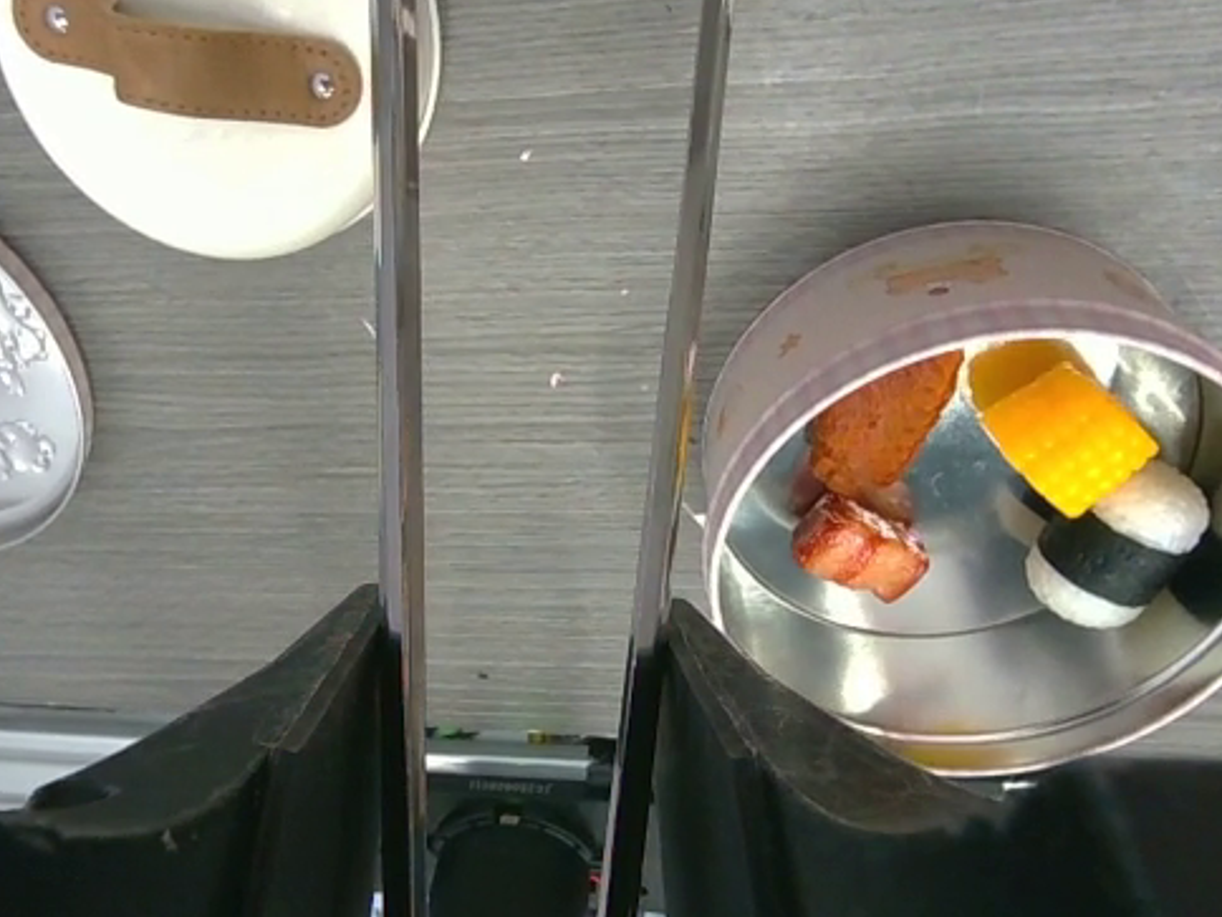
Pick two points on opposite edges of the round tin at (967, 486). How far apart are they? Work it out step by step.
True size ≈ 14.8 cm
Edge pixels: (770, 305), (1199, 701)
Size in pixels = √((1199 - 770)² + (701 - 305)²) = 584 px
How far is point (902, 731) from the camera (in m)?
0.29
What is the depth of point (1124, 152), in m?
0.24
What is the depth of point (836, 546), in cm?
27.9
